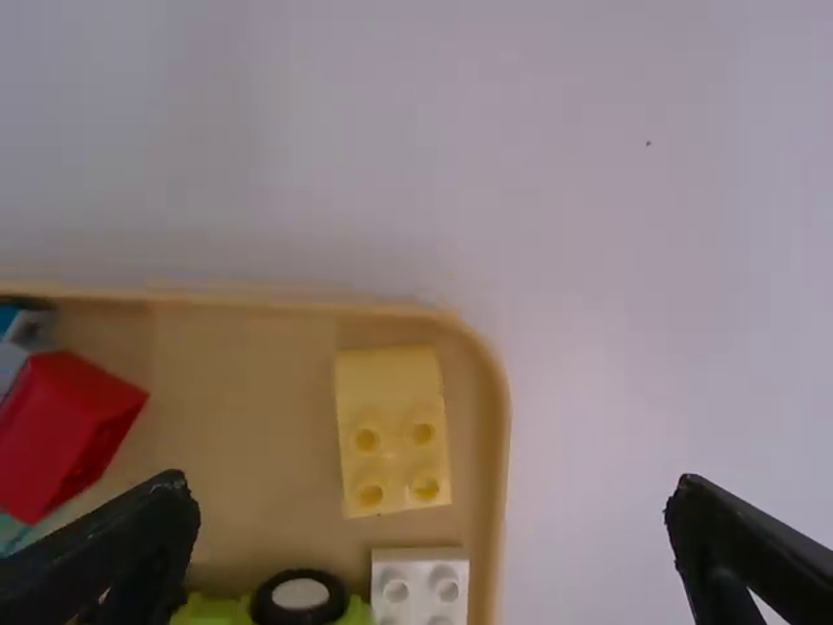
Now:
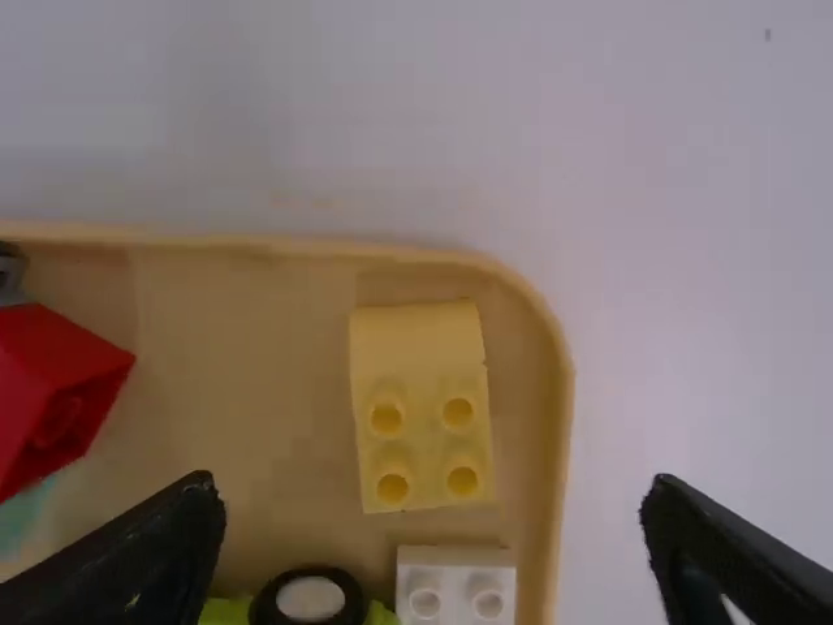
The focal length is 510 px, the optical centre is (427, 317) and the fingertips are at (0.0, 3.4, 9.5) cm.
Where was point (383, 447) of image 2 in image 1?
[363, 463]
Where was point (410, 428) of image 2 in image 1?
[385, 448]
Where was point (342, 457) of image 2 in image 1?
[326, 477]
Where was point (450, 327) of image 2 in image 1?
[415, 366]
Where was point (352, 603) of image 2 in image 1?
[335, 597]
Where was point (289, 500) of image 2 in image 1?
[280, 514]
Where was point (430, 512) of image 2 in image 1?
[399, 516]
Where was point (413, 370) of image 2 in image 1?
[386, 401]
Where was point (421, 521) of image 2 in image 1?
[391, 528]
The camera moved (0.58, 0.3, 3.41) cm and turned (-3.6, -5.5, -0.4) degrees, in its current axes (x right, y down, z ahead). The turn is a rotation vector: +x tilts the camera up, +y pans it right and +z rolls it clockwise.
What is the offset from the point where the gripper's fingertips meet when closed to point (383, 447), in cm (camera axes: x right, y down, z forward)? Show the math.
Same point in image 1: (363, 463)
Lens distortion: small
Without the rotation = (363, 463) rotated by (3.6, 5.5, 0.4) degrees = (412, 428)
Disparity in x = 412 - 383 = 29 px
Pixels from centre = 412 - 427 = -15 px
Depth = (focal length * move right - pixels from centre * move ahead) / disparity = (510 * 0.58 - (-15) * 3.41) / 29 = (295.8 - (-51.15)) / 29 = 346.95 / 29 = 12.0 cm
Right of the camera = (x - centre x) * depth / focal length = (383 - 427) * 12.0 / 510 = -1.0 cm
Down from the camera = (y - centre y) * depth / focal length = (447 - 317) * 12.0 / 510 = 3.1 cm
From the fingertips = (right, down, depth) - fingertips = (-1.0, 3.1, 12.0) - (0.0, 3.4, 9.5) = (-1.0, -0.3, 2.5) cm
Between the fingers? no
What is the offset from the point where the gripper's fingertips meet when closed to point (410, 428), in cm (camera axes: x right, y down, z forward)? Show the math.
Same point in image 1: (385, 448)
Lens distortion: small
Without the rotation = (385, 448) rotated by (3.6, 5.5, 0.4) degrees = (434, 414)
Disparity in x = 434 - 410 = 24 px
Pixels from centre = 434 - 427 = 7 px
Depth = (focal length * move right - pixels from centre * move ahead) / disparity = (510 * 0.58 - 7 * 3.41) / 24 = (295.8 - 23.87) / 24 = 271.93 / 24 = 11.3 cm
Right of the camera = (x - centre x) * depth / focal length = (410 - 427) * 11.3 / 510 = -0.4 cm
Down from the camera = (y - centre y) * depth / focal length = (428 - 317) * 11.3 / 510 = 2.5 cm
From the fingertips = (right, down, depth) - fingertips = (-0.4, 2.5, 11.3) - (0.0, 3.4, 9.5) = (-0.4, -0.9, 1.8) cm
Between the fingers? no
